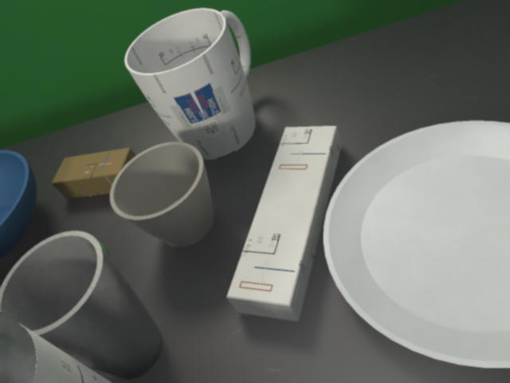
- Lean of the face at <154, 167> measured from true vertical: 13°
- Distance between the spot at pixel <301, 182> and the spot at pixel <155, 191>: 119mm
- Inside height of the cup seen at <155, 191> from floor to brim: 48mm
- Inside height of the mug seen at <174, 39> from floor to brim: 94mm
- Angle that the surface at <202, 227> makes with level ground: 74°
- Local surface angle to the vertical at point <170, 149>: 10°
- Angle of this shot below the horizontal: 46°
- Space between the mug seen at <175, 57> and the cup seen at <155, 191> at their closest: 26mm
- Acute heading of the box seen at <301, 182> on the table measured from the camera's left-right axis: 73°
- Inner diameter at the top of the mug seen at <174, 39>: 81mm
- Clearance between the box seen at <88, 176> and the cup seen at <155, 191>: 46mm
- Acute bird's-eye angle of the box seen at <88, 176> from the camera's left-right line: 7°
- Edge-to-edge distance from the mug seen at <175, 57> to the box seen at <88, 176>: 41mm
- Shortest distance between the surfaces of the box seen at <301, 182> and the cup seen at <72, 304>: 50mm
